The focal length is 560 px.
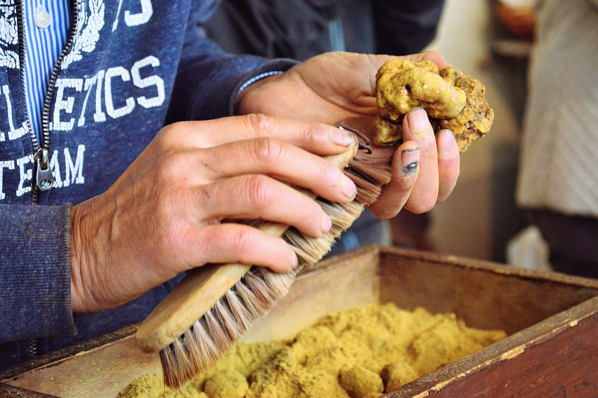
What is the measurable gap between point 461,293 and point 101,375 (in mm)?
748

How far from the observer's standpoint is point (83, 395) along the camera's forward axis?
2.85 feet

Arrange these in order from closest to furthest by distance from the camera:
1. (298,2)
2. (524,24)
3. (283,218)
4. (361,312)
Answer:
(283,218)
(361,312)
(298,2)
(524,24)

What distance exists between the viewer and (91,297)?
2.60 feet

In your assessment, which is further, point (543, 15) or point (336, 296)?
point (543, 15)

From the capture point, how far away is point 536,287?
113 cm

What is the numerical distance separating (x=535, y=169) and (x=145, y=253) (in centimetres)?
208

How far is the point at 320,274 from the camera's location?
3.90 feet

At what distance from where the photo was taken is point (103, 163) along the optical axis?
1.08m

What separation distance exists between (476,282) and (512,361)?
40 cm

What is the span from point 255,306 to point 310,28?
152cm

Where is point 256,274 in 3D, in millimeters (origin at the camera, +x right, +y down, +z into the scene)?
(-59, 104, 782)

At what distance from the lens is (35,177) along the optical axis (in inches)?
38.5

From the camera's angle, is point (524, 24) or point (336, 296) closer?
point (336, 296)

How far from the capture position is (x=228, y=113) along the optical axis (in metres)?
1.13

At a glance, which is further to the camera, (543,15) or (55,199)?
(543,15)

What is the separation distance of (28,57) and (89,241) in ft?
1.28

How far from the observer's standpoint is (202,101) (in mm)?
1216

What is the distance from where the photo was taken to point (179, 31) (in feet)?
3.76

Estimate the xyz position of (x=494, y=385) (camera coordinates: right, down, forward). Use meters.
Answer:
(0.28, 0.26, 0.80)

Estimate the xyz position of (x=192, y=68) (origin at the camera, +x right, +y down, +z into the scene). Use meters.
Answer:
(-0.25, -0.30, 1.31)

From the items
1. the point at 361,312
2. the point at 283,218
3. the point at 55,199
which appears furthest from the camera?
the point at 361,312

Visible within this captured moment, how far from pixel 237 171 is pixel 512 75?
3551mm
